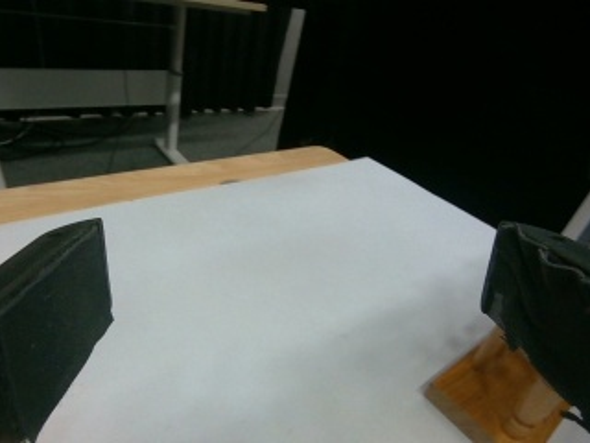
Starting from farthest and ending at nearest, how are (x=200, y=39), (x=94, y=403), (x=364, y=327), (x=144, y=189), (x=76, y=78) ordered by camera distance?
(x=200, y=39) → (x=76, y=78) → (x=144, y=189) → (x=364, y=327) → (x=94, y=403)

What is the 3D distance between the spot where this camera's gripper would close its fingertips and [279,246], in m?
0.29

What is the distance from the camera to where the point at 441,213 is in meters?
0.56

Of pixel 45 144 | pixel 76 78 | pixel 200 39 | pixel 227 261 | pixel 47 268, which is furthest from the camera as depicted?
pixel 200 39

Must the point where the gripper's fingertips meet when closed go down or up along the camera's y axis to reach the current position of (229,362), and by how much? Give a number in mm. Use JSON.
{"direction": "down", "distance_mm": 90}

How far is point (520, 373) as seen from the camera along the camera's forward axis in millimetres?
271

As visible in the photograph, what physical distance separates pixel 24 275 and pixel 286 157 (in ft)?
1.95

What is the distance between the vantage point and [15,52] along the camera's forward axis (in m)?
1.49

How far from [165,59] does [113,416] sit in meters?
2.06

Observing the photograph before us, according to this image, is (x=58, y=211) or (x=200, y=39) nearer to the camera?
(x=58, y=211)

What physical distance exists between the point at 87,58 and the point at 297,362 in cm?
187.9

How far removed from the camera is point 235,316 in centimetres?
31.1

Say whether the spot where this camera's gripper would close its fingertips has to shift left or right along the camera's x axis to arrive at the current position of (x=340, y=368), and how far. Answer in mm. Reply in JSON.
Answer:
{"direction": "right", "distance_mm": 33}

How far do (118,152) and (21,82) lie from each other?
49.1cm

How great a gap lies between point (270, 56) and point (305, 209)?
2.28 metres

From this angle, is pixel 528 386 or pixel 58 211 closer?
pixel 528 386

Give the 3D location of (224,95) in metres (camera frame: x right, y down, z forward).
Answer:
(-0.443, -0.780, 2.442)

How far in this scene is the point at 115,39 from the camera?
5.718 feet

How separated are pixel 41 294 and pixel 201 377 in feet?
0.71

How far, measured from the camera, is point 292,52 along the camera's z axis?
2.67 metres

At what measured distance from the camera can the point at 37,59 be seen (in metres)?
1.56

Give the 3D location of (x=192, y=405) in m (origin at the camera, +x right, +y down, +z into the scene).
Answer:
(-0.063, 0.113, 0.241)

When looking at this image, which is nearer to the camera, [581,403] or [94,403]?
[581,403]

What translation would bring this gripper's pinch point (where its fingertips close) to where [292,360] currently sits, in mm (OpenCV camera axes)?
(-2, 93, 176)

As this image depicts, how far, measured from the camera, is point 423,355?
0.33m

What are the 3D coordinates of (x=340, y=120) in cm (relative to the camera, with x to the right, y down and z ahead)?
(15.1, -34.6, 139.8)

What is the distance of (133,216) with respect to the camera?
0.39 metres
